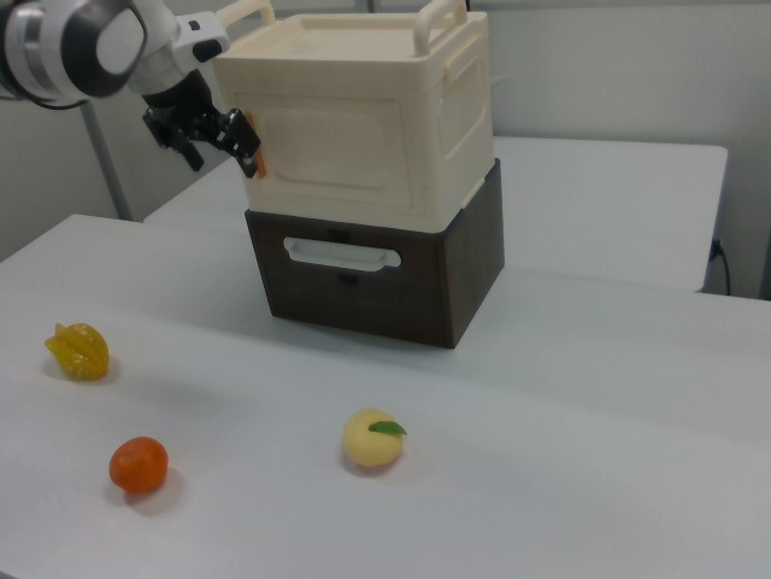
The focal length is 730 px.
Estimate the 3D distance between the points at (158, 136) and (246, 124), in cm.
14.0
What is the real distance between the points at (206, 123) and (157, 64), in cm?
10.9
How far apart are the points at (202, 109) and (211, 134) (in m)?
0.043
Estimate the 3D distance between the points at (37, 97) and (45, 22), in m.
0.089
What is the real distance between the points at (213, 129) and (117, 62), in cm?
19.4
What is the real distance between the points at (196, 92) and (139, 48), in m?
0.126
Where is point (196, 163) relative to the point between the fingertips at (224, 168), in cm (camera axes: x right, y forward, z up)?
-4.1, 1.0, 0.8
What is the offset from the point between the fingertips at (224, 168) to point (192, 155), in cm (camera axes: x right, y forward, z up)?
-4.4, -0.1, 1.8
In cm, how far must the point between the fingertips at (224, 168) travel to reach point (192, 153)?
4.9
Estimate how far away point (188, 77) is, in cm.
86.9
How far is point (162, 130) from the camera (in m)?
0.967
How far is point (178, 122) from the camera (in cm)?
88.9
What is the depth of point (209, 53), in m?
0.846
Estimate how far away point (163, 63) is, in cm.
82.1
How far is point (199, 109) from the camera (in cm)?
88.8
